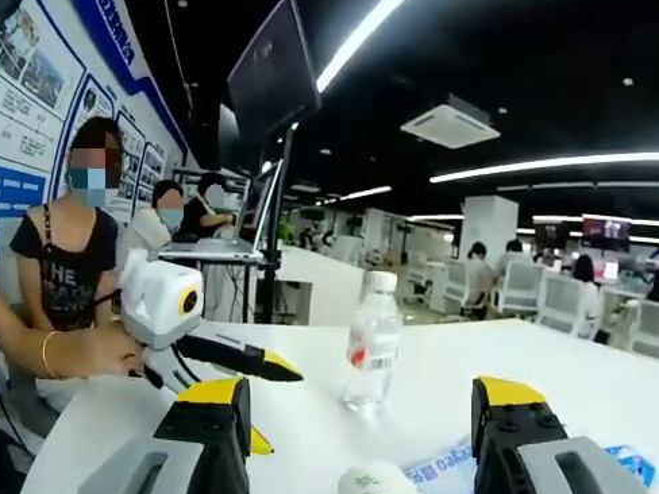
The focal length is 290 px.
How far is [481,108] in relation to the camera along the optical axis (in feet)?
9.465

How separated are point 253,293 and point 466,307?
8.823 feet

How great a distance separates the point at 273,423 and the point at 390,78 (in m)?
3.389

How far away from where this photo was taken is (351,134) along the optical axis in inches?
177.65

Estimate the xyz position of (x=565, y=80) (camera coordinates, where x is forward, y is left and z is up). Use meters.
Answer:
(1.734, -2.251, 1.698)

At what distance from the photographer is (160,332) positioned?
20.4 centimetres

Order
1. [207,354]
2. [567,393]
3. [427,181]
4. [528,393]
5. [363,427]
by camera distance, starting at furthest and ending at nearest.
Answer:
1. [427,181]
2. [567,393]
3. [363,427]
4. [207,354]
5. [528,393]

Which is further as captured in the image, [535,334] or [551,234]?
[551,234]

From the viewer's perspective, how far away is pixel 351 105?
361.2 cm

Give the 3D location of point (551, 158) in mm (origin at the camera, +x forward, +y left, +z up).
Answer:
(3110, -3184, 1336)

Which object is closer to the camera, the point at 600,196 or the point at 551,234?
the point at 551,234

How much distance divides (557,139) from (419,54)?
2.362m

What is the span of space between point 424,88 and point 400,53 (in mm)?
675

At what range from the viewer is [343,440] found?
0.848ft

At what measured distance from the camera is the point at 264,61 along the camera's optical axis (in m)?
0.716

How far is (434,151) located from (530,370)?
4721 millimetres

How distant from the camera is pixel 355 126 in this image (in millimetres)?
4220

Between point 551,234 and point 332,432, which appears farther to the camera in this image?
point 551,234

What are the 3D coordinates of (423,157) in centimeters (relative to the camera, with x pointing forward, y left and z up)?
(481.4, -166.6, 163.7)

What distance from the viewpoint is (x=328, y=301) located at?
6.978 feet

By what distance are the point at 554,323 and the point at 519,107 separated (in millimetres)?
2467

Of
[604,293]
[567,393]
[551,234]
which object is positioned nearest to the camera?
[567,393]

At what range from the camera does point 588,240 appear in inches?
87.33
